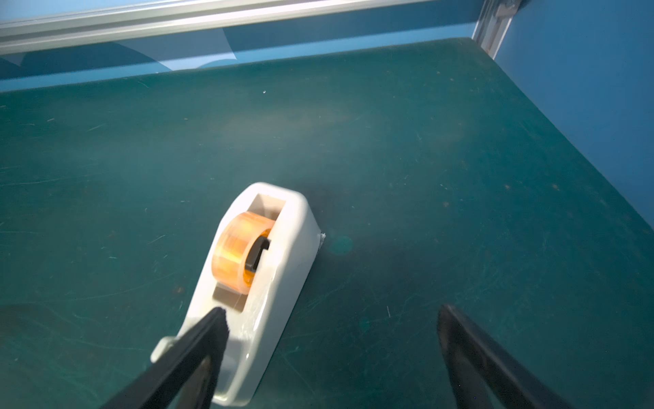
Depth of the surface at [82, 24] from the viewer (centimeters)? The estimated depth of the surface at [82, 24] from the camera is 33.4 centimeters.
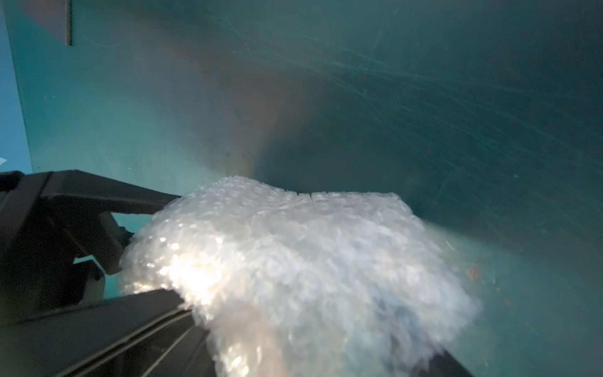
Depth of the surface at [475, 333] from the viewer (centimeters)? The estimated depth of the surface at [475, 333] from the camera is 11.8 centimeters.
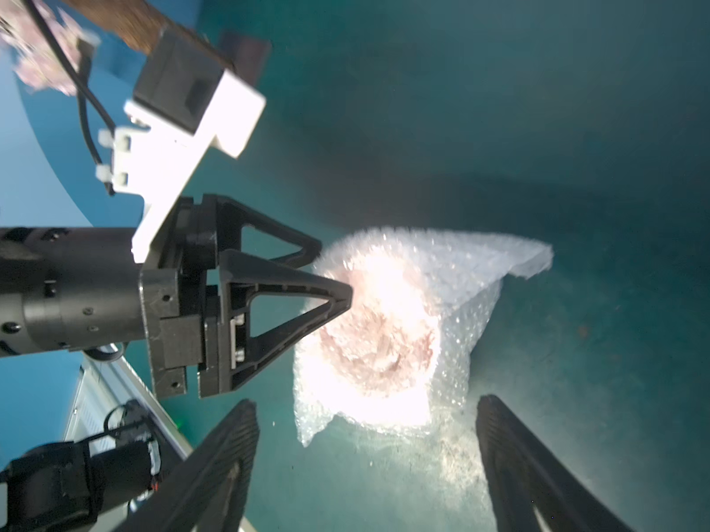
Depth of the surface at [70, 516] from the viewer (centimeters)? The estimated depth of the surface at [70, 516] from the camera is 32.6 centimeters.
